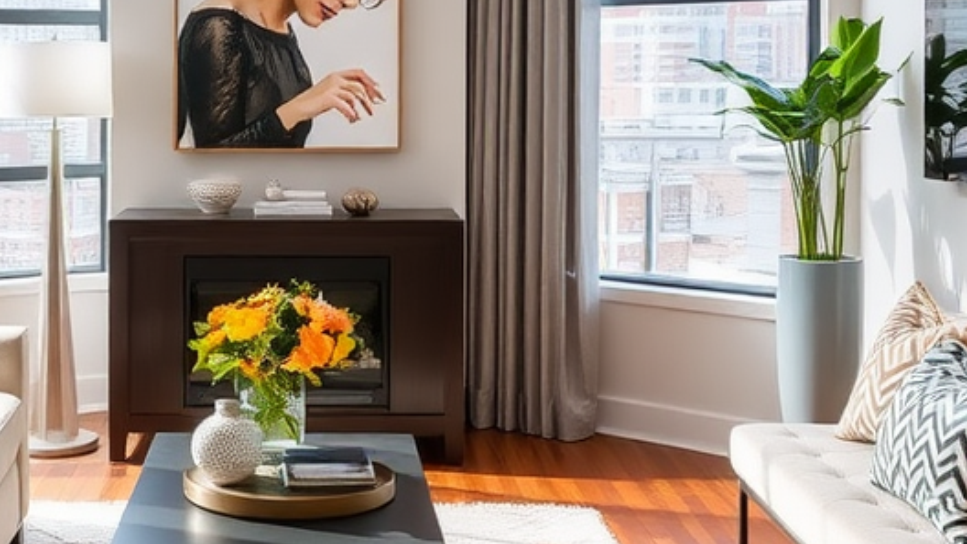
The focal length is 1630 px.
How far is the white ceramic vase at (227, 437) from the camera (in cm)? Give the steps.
Opposite edges: (227, 399), (227, 484)
True span ≈ 18.4 cm
Span in pixels = 484 − 399 = 85 px
Depth = focal length × true span ÷ span in pixels = 1630 × 18.4 ÷ 85 = 352.8 cm
